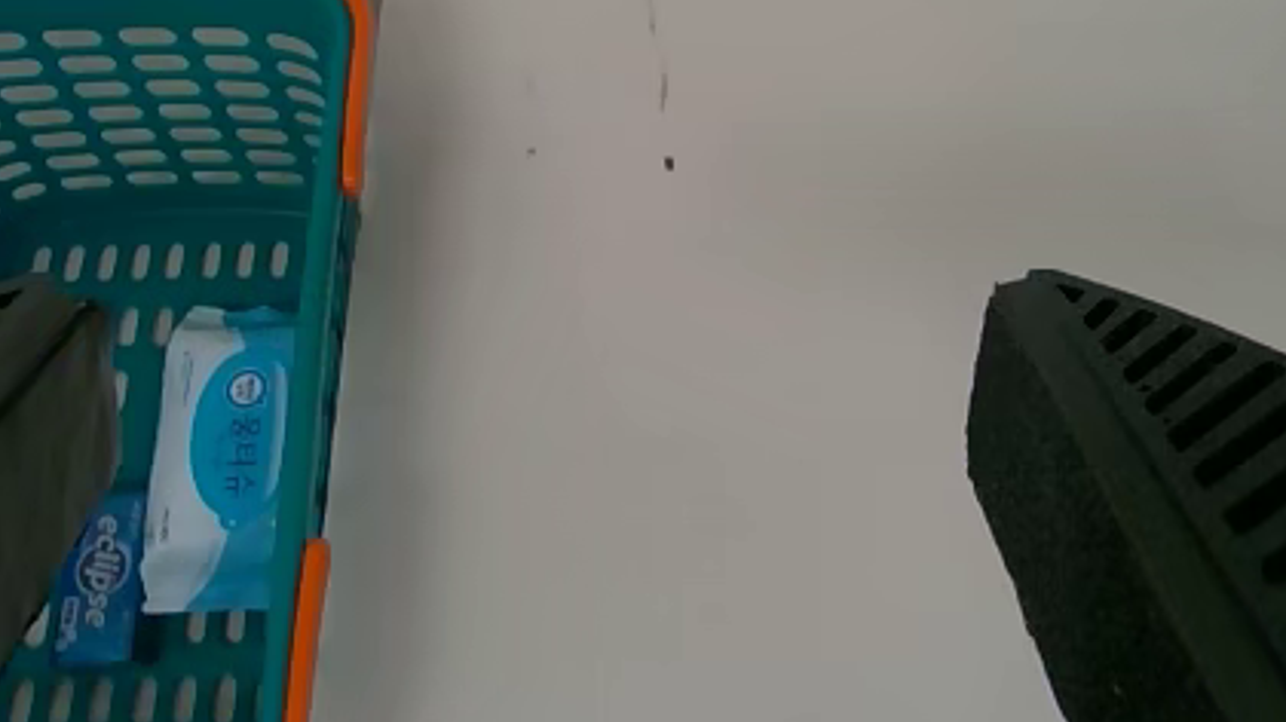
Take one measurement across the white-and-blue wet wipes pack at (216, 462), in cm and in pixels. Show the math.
True size ≈ 13.8 cm
Edges: (202, 609), (231, 314)
Size in pixels = √((231 − 202)² + (609 − 314)²) = 296 px
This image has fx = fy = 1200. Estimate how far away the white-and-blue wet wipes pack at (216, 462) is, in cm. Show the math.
Depth = focal length × true size / size in pixels = 1200 × 13.8 / 296 = 55.9 cm
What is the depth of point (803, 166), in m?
0.500
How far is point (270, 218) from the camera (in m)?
0.643
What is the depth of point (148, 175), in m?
0.623
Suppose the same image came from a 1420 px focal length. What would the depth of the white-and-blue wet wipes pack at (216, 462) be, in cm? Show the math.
Depth = focal length × true size / size in pixels = 1420 × 13.8 / 296 = 66.2 cm
